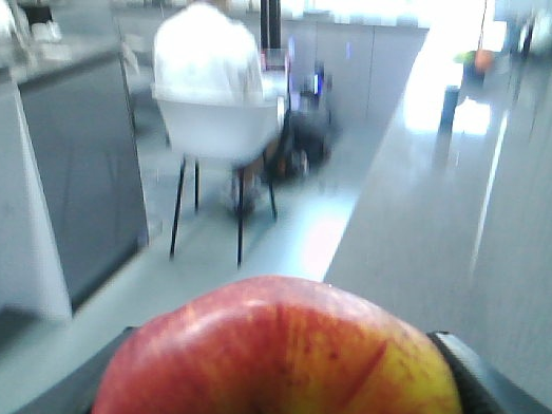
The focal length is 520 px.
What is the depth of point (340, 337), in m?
0.089
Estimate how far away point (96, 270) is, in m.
2.292
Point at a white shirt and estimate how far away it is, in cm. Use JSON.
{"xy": [206, 55], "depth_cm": 212.8}
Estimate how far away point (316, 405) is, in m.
0.087
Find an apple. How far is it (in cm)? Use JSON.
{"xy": [277, 388], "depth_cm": 8.6}
